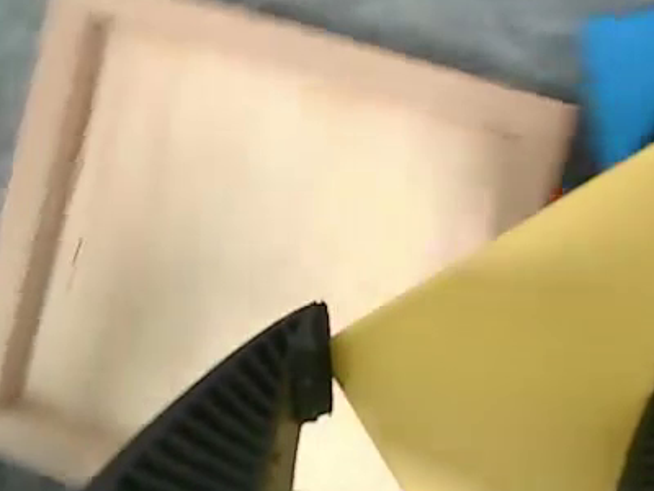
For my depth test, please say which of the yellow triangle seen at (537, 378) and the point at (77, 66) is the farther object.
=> the point at (77, 66)
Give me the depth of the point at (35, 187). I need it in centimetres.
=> ~19.1 cm
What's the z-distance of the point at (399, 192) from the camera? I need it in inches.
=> ~6.7 in
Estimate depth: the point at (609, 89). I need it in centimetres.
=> ~15.2 cm
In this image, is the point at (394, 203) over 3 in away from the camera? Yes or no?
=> yes
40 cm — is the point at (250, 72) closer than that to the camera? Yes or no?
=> yes
